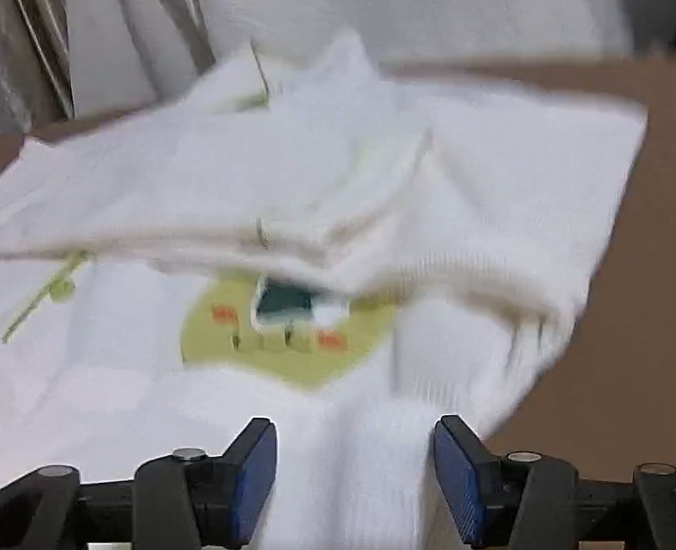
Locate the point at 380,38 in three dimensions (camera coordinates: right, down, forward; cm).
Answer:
(5.0, -28.1, 68.5)

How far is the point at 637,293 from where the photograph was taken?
0.785ft

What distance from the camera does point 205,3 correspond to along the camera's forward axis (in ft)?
2.30

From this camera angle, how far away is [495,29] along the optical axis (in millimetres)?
635

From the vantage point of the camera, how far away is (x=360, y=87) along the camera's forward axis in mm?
444

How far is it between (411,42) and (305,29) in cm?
13.0

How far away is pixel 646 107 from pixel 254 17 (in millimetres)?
501

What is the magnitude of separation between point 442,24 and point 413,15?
0.117 ft

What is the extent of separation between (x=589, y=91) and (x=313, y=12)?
407 mm

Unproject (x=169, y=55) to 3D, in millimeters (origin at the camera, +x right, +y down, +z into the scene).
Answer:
(-254, -329, 848)

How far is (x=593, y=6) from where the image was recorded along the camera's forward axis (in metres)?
0.62

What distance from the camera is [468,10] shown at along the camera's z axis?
2.086 ft

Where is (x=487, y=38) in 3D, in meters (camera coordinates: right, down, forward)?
(0.170, -0.271, 0.642)

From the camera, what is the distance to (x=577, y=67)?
43.2cm

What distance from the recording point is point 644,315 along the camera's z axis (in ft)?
0.75

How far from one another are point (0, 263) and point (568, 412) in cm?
37.8

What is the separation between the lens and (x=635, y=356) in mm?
215
